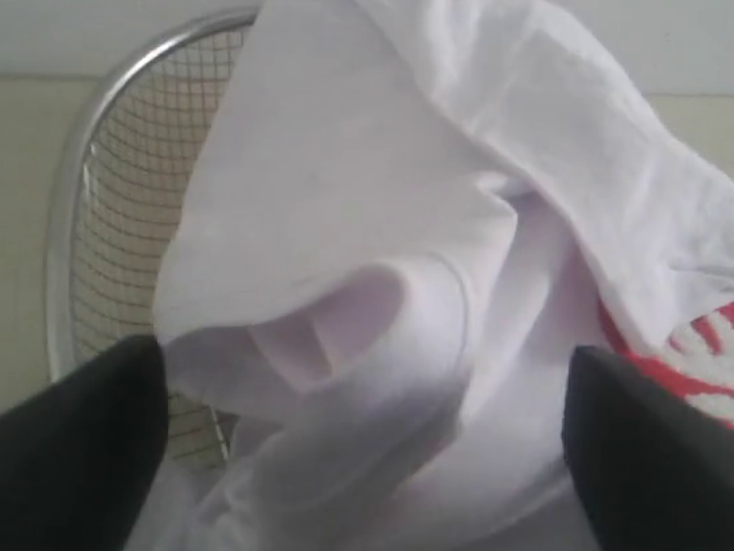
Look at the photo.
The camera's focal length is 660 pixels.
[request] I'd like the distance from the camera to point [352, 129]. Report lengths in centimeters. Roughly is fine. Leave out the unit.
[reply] 23
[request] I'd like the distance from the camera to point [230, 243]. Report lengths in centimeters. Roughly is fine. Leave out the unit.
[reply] 20
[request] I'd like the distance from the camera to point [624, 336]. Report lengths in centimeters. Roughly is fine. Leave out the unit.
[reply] 18
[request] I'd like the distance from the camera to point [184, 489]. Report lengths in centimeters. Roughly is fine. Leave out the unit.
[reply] 17
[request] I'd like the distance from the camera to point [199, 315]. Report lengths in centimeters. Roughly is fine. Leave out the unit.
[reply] 18
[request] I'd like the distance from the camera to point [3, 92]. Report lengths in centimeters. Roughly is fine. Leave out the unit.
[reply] 30
